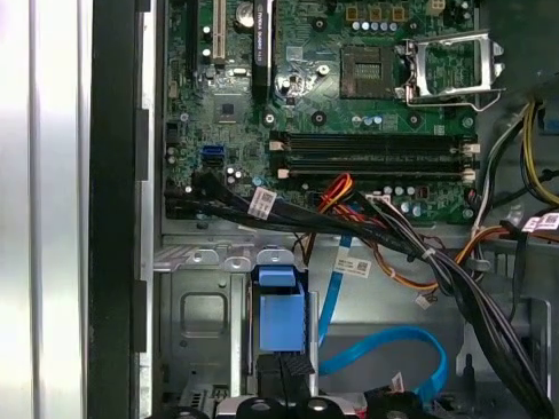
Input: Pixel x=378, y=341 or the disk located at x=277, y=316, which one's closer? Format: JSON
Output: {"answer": "disk located at x=277, y=316"}
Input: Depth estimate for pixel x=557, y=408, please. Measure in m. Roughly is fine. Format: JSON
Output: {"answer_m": 0.23}
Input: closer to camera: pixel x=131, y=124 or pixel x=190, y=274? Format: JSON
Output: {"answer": "pixel x=131, y=124"}
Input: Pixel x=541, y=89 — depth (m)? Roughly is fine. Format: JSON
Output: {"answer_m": 0.32}
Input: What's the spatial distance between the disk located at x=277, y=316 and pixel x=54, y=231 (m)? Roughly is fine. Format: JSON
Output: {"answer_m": 0.24}
